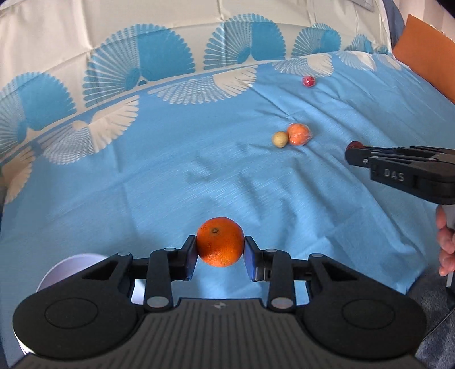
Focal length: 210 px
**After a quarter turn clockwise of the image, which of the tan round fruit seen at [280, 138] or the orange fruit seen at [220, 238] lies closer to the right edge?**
The tan round fruit.

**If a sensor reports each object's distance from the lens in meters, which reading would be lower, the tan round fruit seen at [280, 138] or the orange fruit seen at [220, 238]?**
The orange fruit.

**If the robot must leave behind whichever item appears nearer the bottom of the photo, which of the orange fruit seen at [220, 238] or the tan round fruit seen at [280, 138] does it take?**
The tan round fruit.

